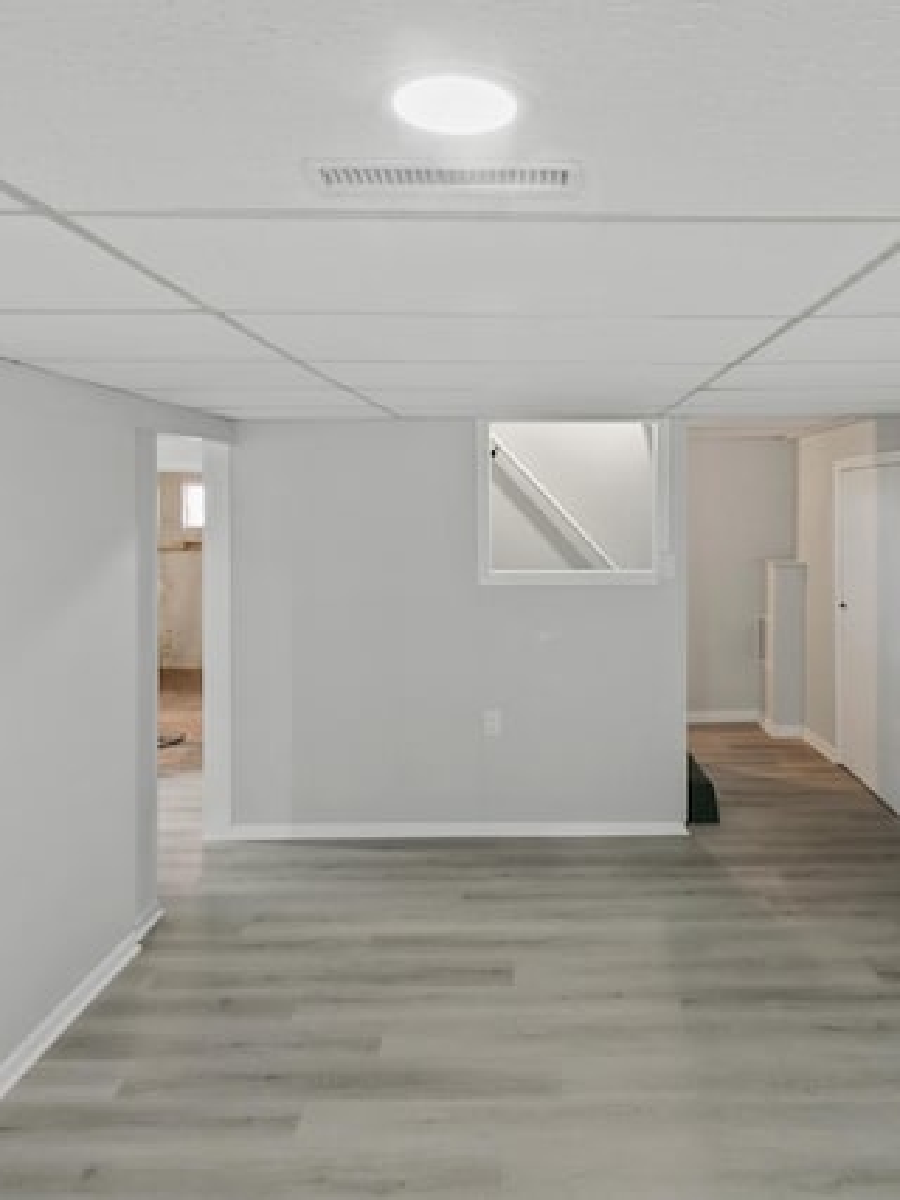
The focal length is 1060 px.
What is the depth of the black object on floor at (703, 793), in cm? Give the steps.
Endpoints: (691, 752), (691, 826)
True size ≈ 39.2 cm
Apparent size = 826 - 752 = 74 px
Depth = focal length * true size / apparent size = 1060 * 39.2 / 74 = 561.5 cm
